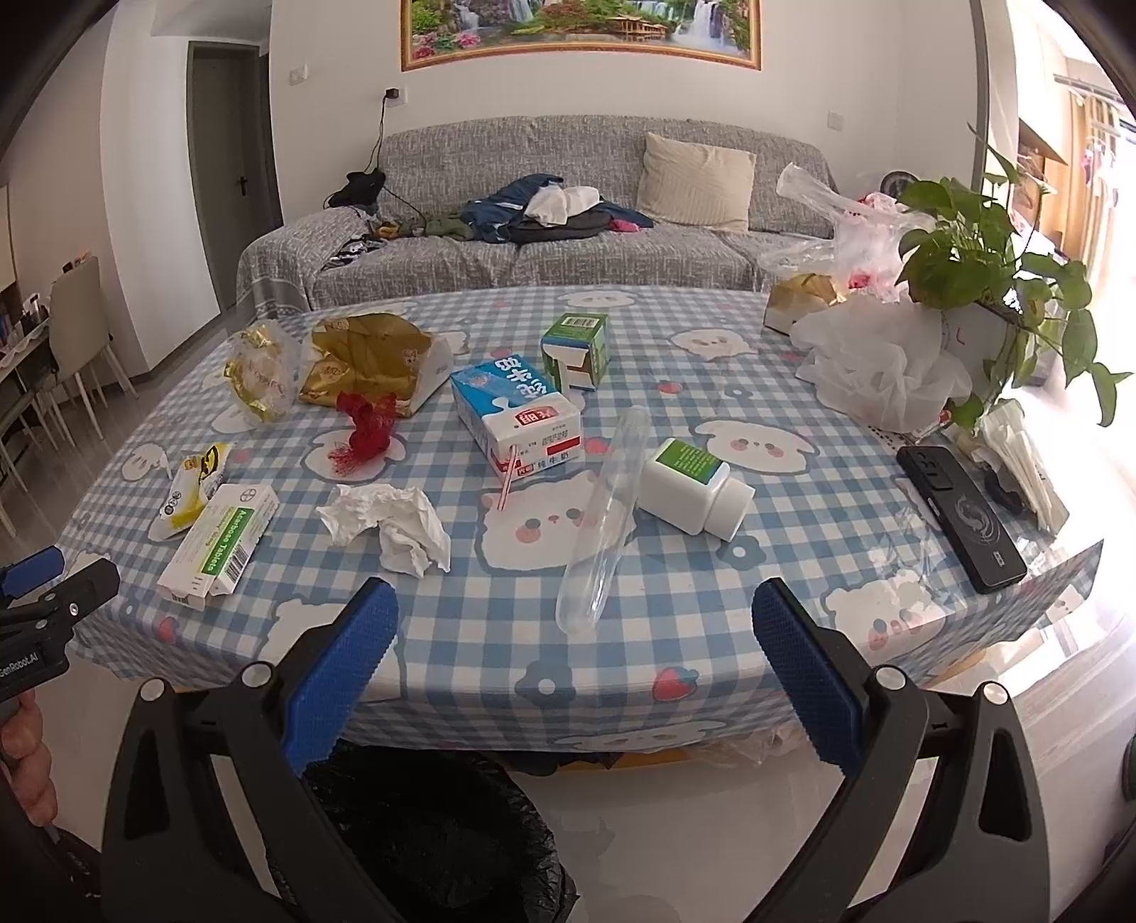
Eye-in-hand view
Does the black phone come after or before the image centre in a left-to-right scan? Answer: After.
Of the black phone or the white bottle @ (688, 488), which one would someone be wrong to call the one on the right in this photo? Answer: The white bottle.
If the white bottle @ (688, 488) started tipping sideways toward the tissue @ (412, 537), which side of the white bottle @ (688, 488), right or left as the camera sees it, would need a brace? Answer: Left.
